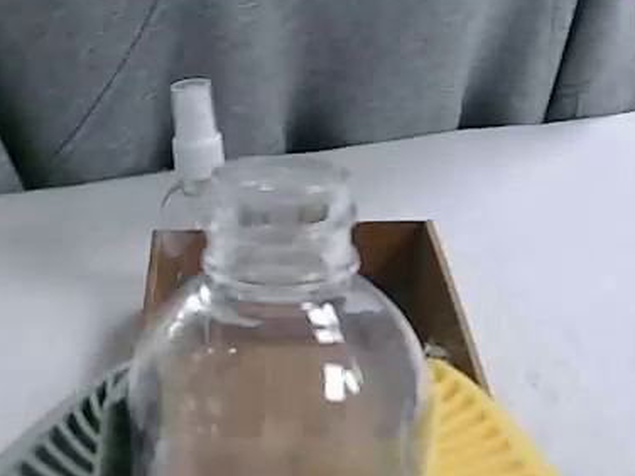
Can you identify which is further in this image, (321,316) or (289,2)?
(289,2)

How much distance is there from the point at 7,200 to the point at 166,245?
160 millimetres

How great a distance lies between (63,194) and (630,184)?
0.37 m

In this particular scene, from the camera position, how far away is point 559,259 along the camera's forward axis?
0.47 meters

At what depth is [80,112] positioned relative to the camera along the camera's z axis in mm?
468

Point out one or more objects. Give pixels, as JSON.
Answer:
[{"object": "clear bottle", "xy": [272, 372]}]

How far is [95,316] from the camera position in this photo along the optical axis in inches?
16.41

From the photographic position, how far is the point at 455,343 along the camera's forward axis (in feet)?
1.17

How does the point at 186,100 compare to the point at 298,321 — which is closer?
the point at 298,321

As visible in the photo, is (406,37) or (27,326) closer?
(27,326)

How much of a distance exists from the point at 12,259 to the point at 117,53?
0.14m

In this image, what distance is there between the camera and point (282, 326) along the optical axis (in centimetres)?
10.1

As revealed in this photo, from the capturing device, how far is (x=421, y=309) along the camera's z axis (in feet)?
1.33

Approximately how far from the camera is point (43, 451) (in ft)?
0.32

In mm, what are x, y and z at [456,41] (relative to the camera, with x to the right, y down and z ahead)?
(90, -128, 504)

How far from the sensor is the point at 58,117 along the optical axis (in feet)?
1.54

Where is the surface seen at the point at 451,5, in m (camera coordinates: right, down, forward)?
(0.083, -0.144, 0.483)

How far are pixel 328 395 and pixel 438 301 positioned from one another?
28.8cm
